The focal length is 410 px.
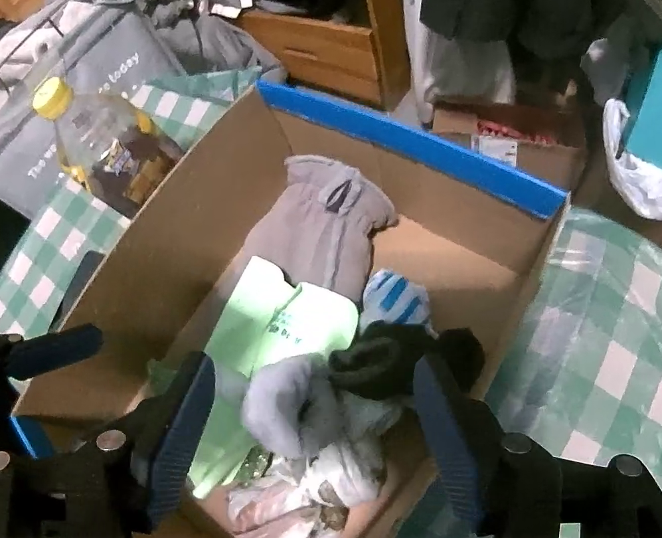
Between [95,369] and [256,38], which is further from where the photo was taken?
[256,38]

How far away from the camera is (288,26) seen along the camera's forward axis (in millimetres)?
754

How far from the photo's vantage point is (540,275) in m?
0.169

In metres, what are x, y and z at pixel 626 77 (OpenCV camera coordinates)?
(0.369, -0.232, 0.367)

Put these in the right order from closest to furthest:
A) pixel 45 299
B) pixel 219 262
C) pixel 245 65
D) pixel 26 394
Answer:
pixel 26 394
pixel 219 262
pixel 45 299
pixel 245 65

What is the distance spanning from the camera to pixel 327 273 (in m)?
0.280

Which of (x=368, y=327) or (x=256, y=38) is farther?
(x=256, y=38)

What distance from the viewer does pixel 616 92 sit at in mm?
393

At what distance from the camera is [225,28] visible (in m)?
0.791

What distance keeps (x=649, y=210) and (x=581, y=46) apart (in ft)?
0.689

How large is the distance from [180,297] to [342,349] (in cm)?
14.4

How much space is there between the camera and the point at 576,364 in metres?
0.241

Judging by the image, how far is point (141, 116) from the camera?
0.278m

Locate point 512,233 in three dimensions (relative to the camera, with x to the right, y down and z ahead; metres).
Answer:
(0.115, -0.022, 0.241)

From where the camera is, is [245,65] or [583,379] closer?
[583,379]

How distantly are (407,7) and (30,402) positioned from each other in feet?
2.217

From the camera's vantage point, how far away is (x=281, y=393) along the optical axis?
22.1cm

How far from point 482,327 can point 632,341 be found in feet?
0.399

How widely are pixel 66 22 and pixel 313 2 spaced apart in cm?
64.8

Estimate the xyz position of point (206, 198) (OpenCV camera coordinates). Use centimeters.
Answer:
(-9.2, -5.2, 28.9)

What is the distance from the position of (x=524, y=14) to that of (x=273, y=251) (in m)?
0.411

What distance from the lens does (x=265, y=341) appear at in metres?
0.277

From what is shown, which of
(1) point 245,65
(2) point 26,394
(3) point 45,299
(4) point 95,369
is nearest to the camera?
(2) point 26,394
